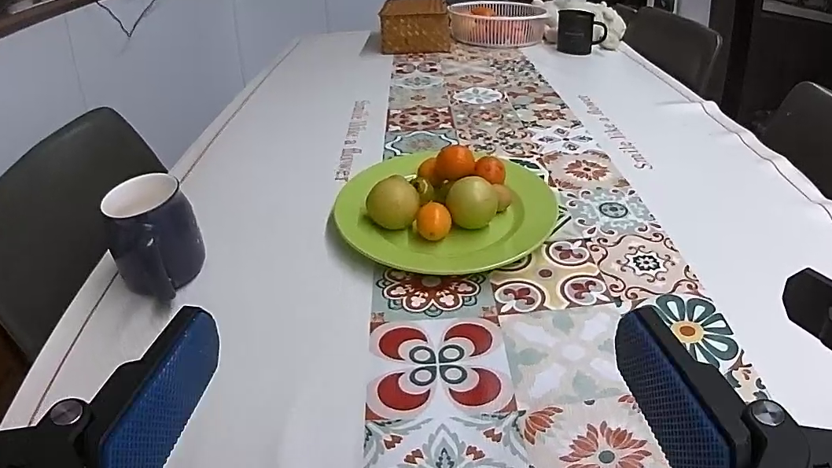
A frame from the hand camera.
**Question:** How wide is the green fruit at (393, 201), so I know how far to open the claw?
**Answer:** 4.8 cm

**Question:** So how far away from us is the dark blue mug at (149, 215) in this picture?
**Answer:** 35.5 cm

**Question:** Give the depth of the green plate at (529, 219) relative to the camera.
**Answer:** 45.8 cm

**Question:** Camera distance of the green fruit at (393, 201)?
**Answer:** 44.4 cm

